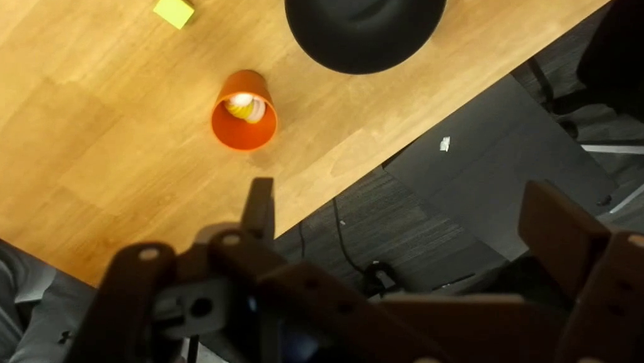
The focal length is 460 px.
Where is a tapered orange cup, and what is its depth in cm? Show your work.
Position in the image: (244, 136)
Opposite edges: (229, 76), (254, 150)
Apparent size = sqrt((254 - 229)^2 + (150 - 76)^2) = 78 px
Physical size ≈ 9.2 cm
Distance = focal length * physical size / apparent size = 460 * 9.2 / 78 = 54.3 cm
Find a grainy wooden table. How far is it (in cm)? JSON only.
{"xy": [62, 69], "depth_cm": 55.7}
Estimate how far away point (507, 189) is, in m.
1.070
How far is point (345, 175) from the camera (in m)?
0.685
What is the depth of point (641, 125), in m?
1.591
